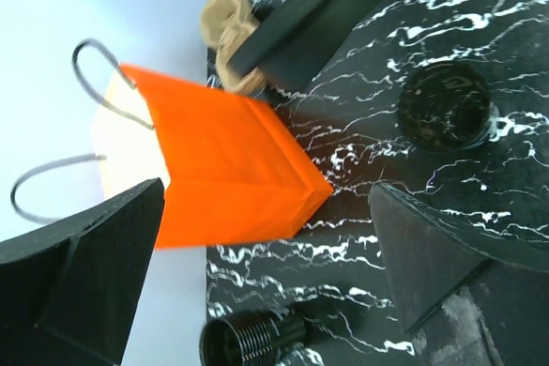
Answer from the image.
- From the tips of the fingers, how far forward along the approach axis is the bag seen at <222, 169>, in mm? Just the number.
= 155
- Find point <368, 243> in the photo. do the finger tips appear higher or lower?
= Higher
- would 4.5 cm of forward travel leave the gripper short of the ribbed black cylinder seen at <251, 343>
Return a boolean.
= False
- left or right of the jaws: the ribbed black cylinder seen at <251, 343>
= left
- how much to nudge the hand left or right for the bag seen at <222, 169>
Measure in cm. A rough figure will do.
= left 5
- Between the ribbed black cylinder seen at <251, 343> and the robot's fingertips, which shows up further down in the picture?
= The ribbed black cylinder seen at <251, 343>
